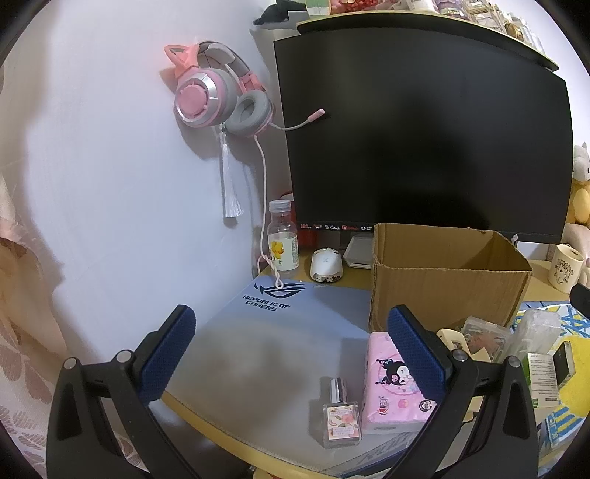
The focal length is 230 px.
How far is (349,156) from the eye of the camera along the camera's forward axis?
0.339 meters

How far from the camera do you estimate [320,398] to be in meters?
0.191

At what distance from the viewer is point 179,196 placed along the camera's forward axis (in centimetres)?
31.5

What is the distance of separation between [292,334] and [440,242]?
281 millimetres

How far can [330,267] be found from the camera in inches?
16.28

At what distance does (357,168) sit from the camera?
34.4 centimetres

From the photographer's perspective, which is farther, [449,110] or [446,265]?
[446,265]

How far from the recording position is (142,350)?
0.063 metres

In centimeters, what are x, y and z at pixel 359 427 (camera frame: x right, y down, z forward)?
(5.7, 15.6, 13.7)

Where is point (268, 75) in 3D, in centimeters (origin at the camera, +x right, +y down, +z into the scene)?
(-6.3, -44.9, 49.4)

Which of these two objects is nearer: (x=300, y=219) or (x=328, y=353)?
(x=328, y=353)

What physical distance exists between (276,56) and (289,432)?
1.680ft

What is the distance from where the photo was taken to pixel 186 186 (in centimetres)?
32.5

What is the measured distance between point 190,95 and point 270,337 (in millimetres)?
355

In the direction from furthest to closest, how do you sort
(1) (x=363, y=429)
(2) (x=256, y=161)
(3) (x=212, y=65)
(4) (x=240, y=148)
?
(2) (x=256, y=161), (4) (x=240, y=148), (3) (x=212, y=65), (1) (x=363, y=429)

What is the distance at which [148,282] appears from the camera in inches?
10.65

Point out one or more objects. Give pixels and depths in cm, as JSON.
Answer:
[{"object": "soft pink tissue pack", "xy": [395, 390], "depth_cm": 14.9}, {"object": "smooth grey mat", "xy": [295, 331], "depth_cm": 29.6}]

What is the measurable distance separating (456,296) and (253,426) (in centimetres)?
25.4
